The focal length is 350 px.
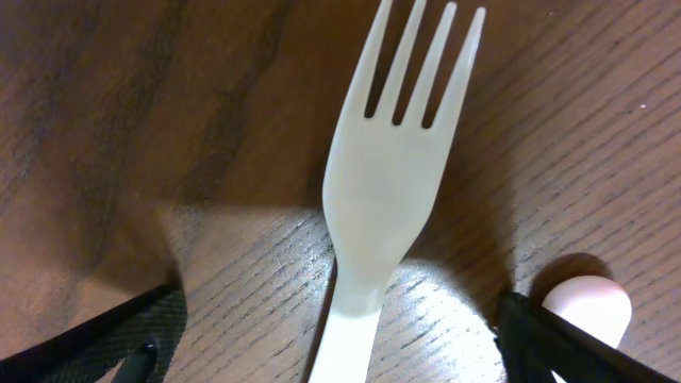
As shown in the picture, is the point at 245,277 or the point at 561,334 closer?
the point at 561,334

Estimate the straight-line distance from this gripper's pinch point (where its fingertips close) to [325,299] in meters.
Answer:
0.006

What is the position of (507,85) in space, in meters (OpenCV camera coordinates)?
(0.036, -0.022, 0.073)

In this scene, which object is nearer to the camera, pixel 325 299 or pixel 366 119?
pixel 366 119

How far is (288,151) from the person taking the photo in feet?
0.262

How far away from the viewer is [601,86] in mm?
73

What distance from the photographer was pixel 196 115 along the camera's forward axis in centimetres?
7.7

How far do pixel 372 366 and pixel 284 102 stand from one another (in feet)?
0.265

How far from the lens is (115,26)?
2.78 inches

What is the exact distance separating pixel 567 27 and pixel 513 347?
7.5 cm

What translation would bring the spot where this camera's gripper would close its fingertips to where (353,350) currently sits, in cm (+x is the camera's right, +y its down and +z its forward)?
(0.5, 1.2, 0.5)

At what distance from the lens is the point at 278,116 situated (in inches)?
3.03

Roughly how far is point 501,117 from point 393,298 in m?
0.053

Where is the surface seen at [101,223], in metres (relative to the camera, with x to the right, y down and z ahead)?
(-0.060, 0.009, 0.088)

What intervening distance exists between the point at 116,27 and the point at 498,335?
0.395 ft

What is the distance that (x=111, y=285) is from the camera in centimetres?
9.5

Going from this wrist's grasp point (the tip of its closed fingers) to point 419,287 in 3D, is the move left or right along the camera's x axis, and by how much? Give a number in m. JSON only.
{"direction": "right", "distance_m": 0.022}

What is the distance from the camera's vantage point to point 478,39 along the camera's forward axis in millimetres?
70

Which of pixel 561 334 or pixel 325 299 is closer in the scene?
pixel 561 334

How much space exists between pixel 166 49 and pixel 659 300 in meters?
0.139

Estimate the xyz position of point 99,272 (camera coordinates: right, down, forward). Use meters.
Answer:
(-0.065, 0.023, 0.093)

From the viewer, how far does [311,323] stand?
9.8cm

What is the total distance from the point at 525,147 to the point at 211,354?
0.104 m

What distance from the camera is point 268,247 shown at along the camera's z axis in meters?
0.089
